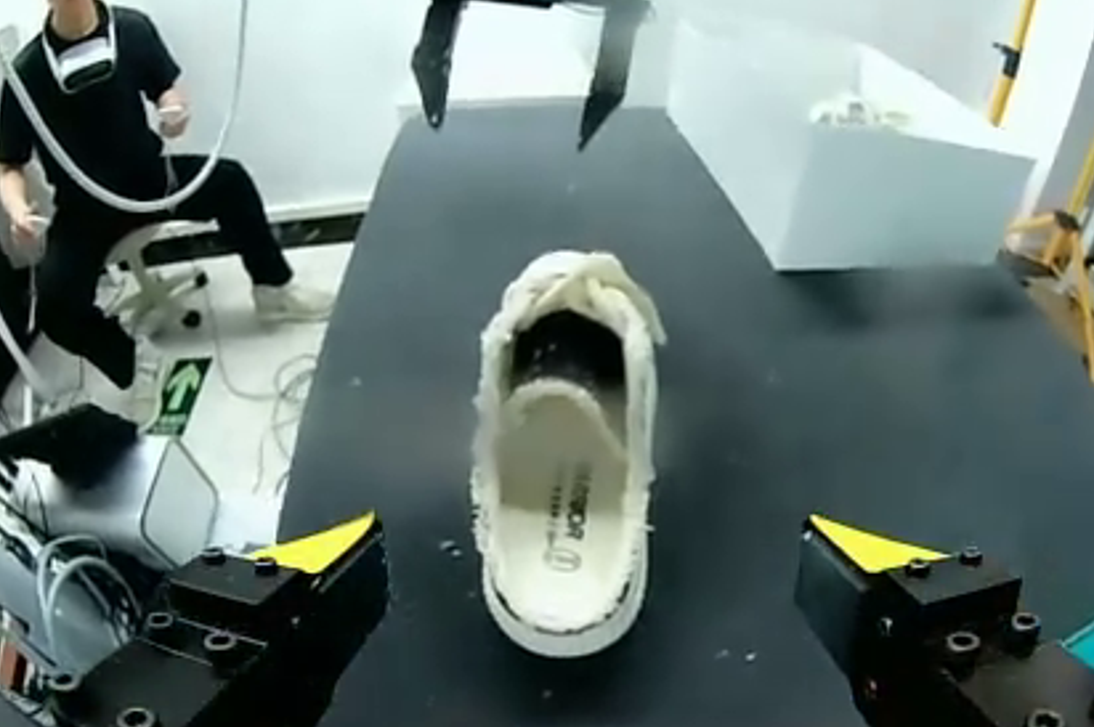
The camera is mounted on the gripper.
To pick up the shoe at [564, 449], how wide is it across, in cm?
Close to 8.1 cm.
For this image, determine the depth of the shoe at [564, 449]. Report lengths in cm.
Estimated at 27.2 cm.
